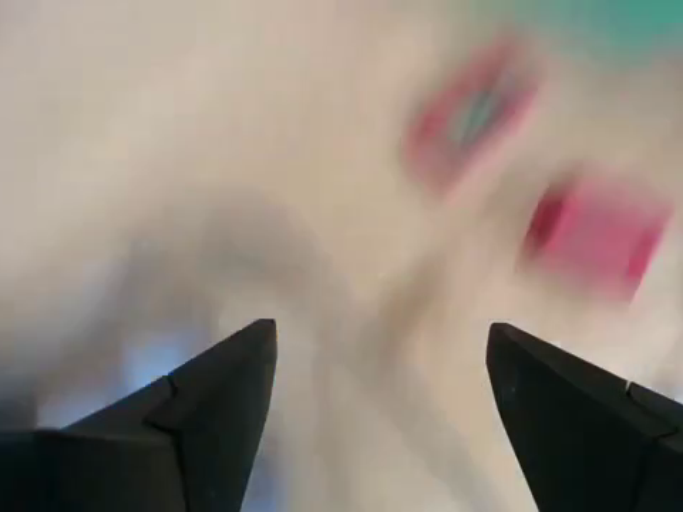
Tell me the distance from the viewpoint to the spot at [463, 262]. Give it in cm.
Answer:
25.5cm
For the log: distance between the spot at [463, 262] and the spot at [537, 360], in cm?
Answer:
17.5cm
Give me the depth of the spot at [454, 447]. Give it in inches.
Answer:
10.6in
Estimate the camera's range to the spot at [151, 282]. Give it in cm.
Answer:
24.1cm
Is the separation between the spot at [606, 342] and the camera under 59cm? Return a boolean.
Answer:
True
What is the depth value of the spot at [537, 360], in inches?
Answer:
3.3in
